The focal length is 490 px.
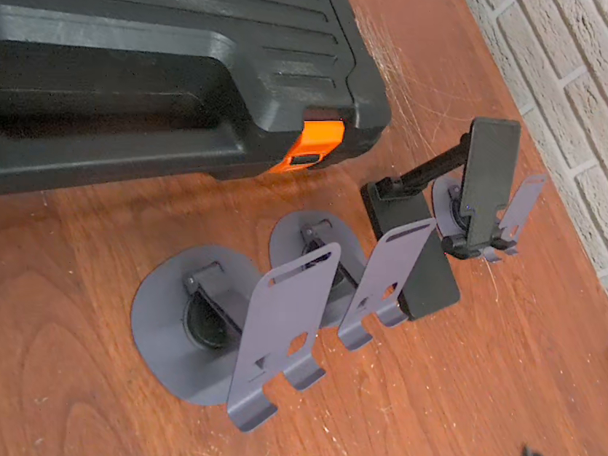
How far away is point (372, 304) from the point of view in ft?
1.106

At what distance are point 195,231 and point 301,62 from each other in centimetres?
11.8

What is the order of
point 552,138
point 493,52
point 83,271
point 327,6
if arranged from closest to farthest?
point 83,271, point 327,6, point 552,138, point 493,52

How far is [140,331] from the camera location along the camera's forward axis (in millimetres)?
293

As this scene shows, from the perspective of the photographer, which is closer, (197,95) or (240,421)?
(240,421)

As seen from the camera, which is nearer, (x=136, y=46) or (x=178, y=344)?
(x=136, y=46)

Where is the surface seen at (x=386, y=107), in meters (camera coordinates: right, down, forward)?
(0.062, -0.083, 0.355)

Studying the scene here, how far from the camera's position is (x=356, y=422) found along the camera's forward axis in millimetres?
335

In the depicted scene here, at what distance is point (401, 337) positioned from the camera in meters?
0.382

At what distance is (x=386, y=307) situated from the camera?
13.93 inches

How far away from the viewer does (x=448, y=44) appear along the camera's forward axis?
0.607 metres

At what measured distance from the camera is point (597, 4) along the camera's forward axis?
1.938ft

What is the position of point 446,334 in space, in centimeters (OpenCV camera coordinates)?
(12.3, 8.6, 41.1)

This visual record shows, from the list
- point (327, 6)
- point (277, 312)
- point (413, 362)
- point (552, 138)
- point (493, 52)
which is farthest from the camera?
point (493, 52)

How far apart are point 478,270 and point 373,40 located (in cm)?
25.2

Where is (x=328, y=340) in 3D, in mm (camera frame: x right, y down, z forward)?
(20, 71, 347)

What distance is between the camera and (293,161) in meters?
0.339

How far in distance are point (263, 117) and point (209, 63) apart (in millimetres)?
39

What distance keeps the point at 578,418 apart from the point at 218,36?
474 millimetres

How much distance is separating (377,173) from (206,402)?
0.742 feet

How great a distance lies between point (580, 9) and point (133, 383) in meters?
0.677

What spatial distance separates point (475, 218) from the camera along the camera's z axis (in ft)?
1.156

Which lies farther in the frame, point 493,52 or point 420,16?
point 493,52
